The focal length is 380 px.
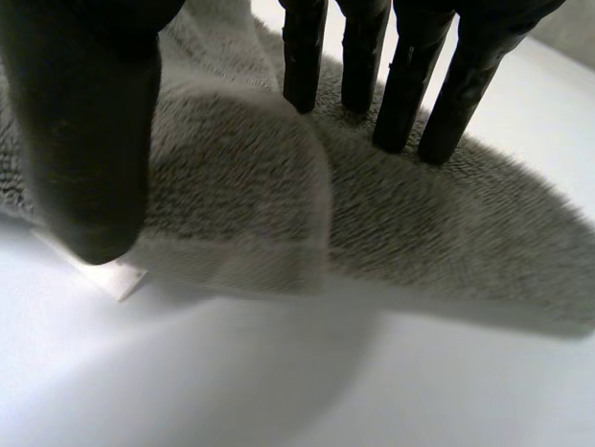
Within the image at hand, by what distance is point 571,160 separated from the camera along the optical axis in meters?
0.383

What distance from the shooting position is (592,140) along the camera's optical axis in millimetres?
413

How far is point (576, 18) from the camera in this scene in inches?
22.22

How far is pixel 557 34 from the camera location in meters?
0.587

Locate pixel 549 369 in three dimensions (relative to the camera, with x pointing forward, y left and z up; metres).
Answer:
(0.231, -0.154, -0.089)

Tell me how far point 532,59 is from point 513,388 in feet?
1.534

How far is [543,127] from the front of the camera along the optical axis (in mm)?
404

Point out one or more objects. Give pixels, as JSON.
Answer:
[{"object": "white label", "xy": [113, 277]}, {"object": "towel", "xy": [240, 195]}]

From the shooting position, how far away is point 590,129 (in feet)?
1.397

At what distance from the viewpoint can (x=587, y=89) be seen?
0.492 m

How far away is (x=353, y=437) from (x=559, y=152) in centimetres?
36.4

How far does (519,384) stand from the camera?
0.727ft

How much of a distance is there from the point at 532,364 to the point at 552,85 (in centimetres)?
39.0

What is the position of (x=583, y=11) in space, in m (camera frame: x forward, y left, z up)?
(0.557, -0.423, 0.315)
